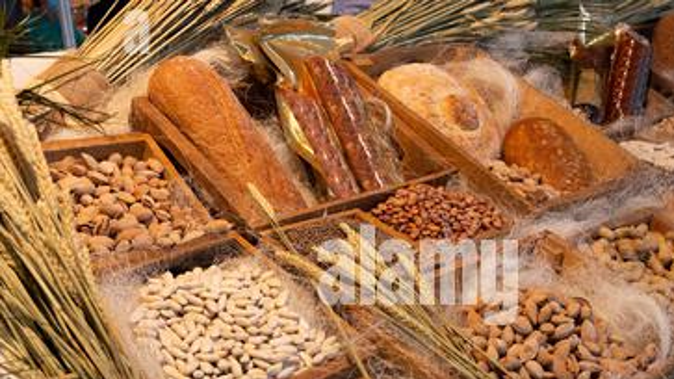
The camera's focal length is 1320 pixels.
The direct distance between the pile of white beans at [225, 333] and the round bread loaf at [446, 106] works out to 0.59 m.
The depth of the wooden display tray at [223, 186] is 1.48 m.
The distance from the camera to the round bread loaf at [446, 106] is 1.75 m.
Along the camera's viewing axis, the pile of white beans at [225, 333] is 1.28 m out.
